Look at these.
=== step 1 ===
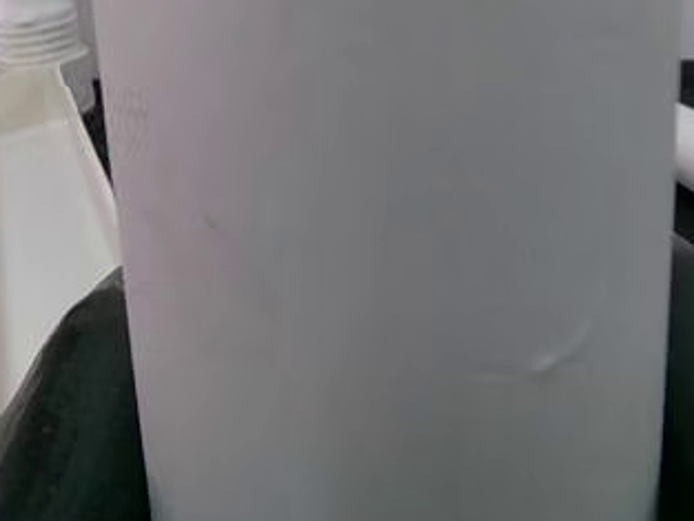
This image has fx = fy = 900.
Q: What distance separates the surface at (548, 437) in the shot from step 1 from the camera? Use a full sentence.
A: The surface at (548, 437) in the shot from step 1 is at a depth of 2.2 inches.
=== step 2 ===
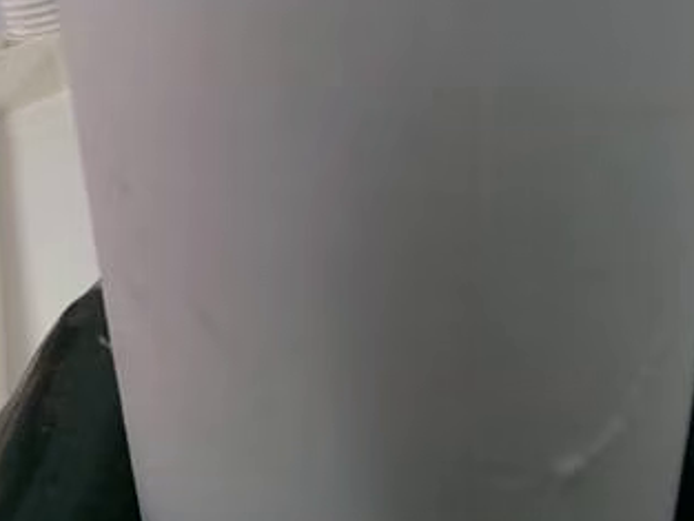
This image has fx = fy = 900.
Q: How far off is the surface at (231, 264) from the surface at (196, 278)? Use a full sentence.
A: The distance from the surface at (196, 278) to the surface at (231, 264) is 0.1 inches.
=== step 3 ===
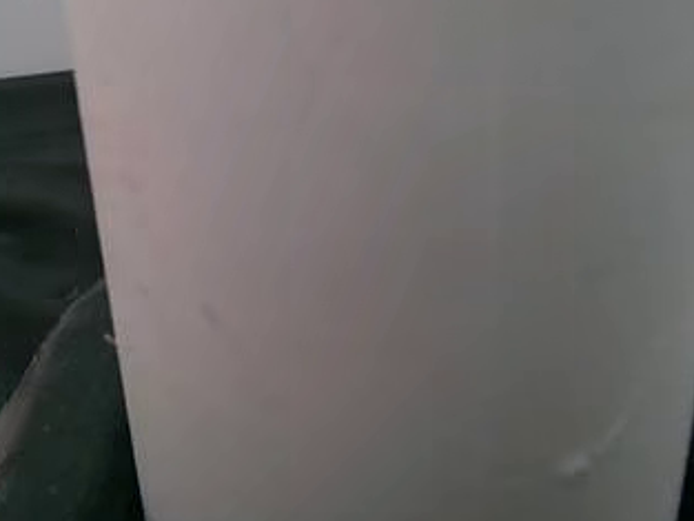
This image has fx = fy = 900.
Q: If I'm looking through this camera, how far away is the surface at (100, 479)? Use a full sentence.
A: From where the picture was taken, the surface at (100, 479) is about 2.2 inches away.
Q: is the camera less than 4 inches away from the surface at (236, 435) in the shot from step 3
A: Yes
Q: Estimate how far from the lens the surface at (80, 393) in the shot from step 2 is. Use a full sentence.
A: Seen from the camera, the surface at (80, 393) in the shot from step 2 lies at a depth of 2.5 inches.
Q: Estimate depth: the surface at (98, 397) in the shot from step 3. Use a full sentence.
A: Looking through the camera, the surface at (98, 397) in the shot from step 3 is about 2.4 inches away.
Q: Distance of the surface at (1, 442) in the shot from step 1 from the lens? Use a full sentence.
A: The distance from the camera to the surface at (1, 442) in the shot from step 1 is 2.4 inches.
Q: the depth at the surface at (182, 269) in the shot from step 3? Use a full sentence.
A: The estimated depth of the surface at (182, 269) in the shot from step 3 from the camera is 2.1 inches.
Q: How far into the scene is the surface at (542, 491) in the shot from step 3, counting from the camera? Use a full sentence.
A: The picture puts the surface at (542, 491) in the shot from step 3 at a depth of 2.2 inches.
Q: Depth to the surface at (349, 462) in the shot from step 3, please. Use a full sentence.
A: Judging by eye, the surface at (349, 462) in the shot from step 3 is 2.1 inches from the camera.
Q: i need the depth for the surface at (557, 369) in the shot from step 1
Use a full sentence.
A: Seen from the camera, the surface at (557, 369) in the shot from step 1 lies at a depth of 2.2 inches.
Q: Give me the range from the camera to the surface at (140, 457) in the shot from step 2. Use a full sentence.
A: The estimated depth of the surface at (140, 457) in the shot from step 2 from the camera is 2.4 inches.
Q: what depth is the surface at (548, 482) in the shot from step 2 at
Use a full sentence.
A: The distance from the camera to the surface at (548, 482) in the shot from step 2 is 2.2 inches.
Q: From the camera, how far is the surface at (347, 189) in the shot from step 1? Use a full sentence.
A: The picture puts the surface at (347, 189) in the shot from step 1 at a depth of 2.1 inches.
